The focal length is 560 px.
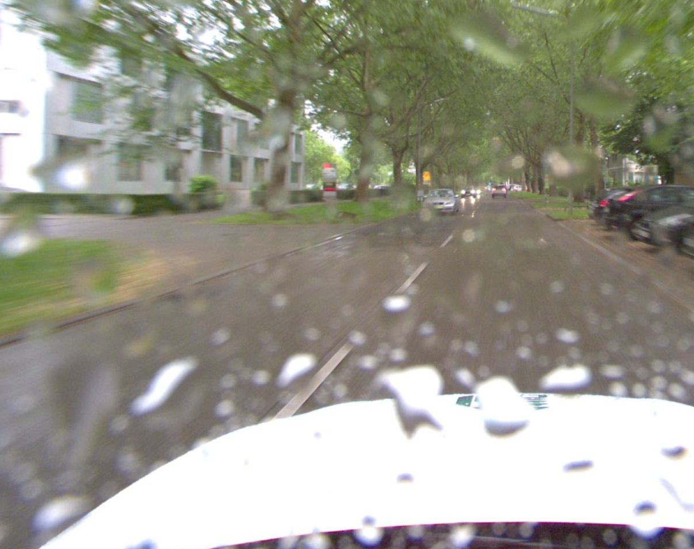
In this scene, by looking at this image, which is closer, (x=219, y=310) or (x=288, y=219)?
(x=219, y=310)

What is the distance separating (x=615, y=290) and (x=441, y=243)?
281 inches

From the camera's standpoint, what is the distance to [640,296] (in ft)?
22.8

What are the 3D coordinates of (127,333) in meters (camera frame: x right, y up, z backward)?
(-2.30, -0.58, -7.30)

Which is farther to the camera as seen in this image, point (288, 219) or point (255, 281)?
point (288, 219)

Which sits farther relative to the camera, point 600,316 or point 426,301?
point 426,301

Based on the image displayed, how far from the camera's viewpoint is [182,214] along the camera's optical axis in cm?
2649

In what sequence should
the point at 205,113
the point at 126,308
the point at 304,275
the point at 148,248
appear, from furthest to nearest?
the point at 205,113, the point at 148,248, the point at 304,275, the point at 126,308

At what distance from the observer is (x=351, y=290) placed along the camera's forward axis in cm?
879

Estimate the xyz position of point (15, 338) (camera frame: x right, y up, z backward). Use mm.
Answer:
(-3429, -595, -7453)

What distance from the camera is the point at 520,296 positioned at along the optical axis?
7446mm

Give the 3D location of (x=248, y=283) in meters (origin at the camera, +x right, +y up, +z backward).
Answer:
(-1.52, -0.10, -10.39)

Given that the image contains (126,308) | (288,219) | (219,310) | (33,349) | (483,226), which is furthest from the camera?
(288,219)

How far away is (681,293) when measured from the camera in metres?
6.83

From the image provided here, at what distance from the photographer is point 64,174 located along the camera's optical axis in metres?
36.3

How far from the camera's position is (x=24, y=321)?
316 inches

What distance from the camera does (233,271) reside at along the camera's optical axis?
39.1ft

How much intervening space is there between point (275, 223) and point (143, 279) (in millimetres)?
11528

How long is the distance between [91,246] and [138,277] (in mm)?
3483

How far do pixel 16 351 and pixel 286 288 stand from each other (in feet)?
11.2

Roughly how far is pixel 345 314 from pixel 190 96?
81.7 ft

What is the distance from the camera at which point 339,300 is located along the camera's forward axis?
319 inches

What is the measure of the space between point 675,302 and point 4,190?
25.3 m
